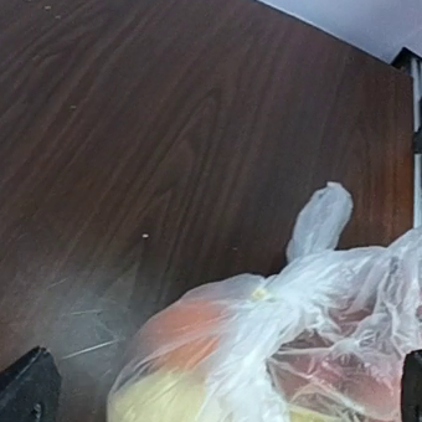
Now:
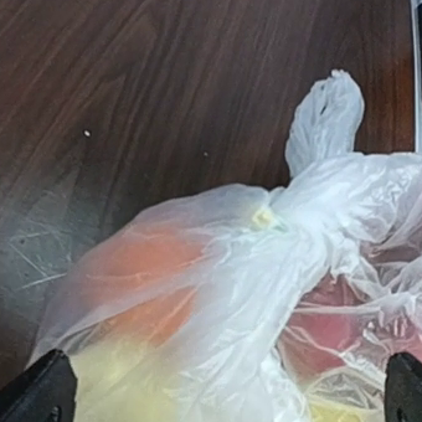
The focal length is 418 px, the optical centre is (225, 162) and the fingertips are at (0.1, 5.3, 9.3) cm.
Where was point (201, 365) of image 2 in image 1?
[216, 373]
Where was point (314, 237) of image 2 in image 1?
[293, 305]
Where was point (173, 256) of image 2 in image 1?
[203, 317]
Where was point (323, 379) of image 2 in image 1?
[300, 394]
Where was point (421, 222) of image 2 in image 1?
[370, 293]
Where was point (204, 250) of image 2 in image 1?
[222, 313]
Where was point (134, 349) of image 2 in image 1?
[180, 370]
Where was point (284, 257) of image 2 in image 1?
[268, 316]
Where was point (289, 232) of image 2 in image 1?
[275, 302]
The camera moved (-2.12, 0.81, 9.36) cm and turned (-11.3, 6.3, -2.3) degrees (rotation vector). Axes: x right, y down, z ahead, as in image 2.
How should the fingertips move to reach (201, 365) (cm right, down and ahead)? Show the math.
Match in image 1: (216, 373)
Lens distortion: too large to triangulate
Estimated depth ≈ 10.7 cm
Right of the camera ≈ -0.7 cm
Down from the camera ≈ 5.6 cm
From the fingertips = (right, down, depth) - fingertips = (-0.7, 5.6, 10.7) - (0.1, 5.3, 9.3) = (-0.8, 0.3, 1.4) cm
Would closing now pinch that exact spot? maybe
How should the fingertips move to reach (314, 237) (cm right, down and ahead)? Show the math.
Match in image 1: (293, 305)
Lens distortion: small
With the camera's turn undone = (293, 305) rotated by (11.3, -6.3, 2.3) degrees = (240, 218)
Parallax in x = 240 - 314 = -74 px
Pixels from centre = 240 - 225 = 15 px
Depth = (focal length * move right - pixels from centre * move ahead) / parallax = (418 * (-2.12) - 15 * 9.36) / (-74) = (-886.16 - 140.4) / (-74) = -1026.56 / (-74) = 13.9 cm
Right of the camera = (x - centre x) * depth / focal length = (314 - 225) * 13.9 / 418 = 3.0 cm
Down from the camera = (y - centre y) * depth / focal length = (237 - 162) * 13.9 / 418 = 2.5 cm
From the fingertips = (right, down, depth) - fingertips = (3.0, 2.5, 13.9) - (0.1, 5.3, 9.3) = (2.9, -2.8, 4.6) cm
Would closing now pinch that exact spot? no
